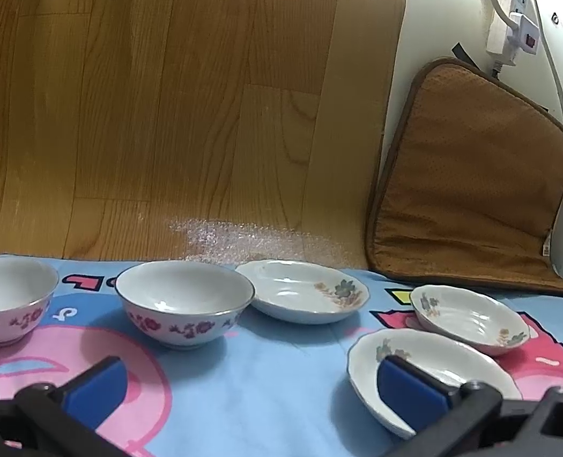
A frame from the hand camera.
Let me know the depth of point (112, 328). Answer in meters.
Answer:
0.255 meters.
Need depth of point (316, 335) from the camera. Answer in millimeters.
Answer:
293 millimeters.
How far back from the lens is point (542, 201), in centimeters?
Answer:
56.3 centimeters.
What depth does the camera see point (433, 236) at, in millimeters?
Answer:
514 millimeters.
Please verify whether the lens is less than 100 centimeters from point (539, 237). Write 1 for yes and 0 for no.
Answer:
1
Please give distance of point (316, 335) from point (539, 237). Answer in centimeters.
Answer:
51.8 centimeters.
